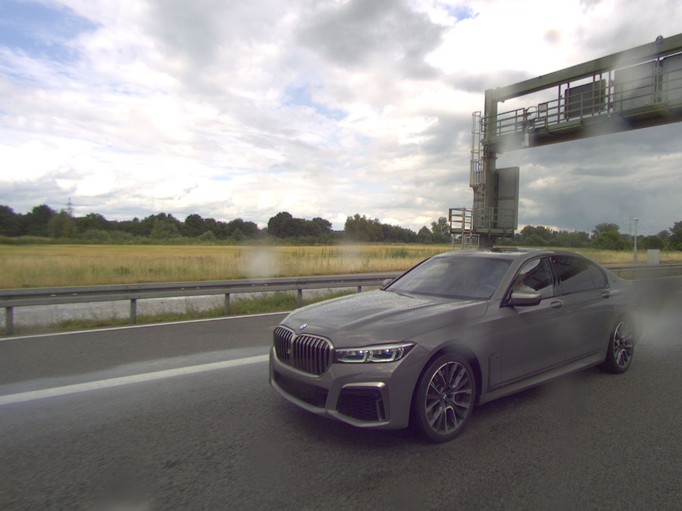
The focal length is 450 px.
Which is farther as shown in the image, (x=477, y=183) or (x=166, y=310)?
(x=477, y=183)

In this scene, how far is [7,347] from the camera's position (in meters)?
6.93

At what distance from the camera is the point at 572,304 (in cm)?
457

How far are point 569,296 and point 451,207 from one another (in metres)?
18.6

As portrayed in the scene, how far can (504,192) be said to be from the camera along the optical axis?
22216mm

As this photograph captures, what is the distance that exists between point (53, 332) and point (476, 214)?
1776 cm

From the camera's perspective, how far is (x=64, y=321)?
970cm

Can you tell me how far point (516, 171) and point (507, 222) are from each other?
8.40 ft

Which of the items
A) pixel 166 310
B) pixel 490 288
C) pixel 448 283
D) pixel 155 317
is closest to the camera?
pixel 490 288

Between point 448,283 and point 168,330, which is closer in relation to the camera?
point 448,283

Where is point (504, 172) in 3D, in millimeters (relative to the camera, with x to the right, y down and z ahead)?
(8304, -4013, 22192)

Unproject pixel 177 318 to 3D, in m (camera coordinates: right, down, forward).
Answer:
(-3.34, 1.24, 9.54)

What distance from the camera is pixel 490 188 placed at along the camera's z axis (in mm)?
22113

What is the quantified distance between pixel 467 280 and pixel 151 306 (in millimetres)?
9534

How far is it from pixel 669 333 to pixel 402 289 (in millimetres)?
5864

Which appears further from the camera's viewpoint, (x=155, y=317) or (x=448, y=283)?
(x=155, y=317)

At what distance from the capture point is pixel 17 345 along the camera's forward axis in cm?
696

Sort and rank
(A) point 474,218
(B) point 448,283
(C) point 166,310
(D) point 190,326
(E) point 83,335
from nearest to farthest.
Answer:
(B) point 448,283, (E) point 83,335, (D) point 190,326, (C) point 166,310, (A) point 474,218

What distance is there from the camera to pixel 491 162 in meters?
22.0

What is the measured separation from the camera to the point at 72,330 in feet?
27.1

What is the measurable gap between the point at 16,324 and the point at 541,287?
387 inches

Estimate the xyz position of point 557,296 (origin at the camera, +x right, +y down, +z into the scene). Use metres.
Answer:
(2.22, 0.41, 4.47)

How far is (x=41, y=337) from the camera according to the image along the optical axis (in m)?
7.72
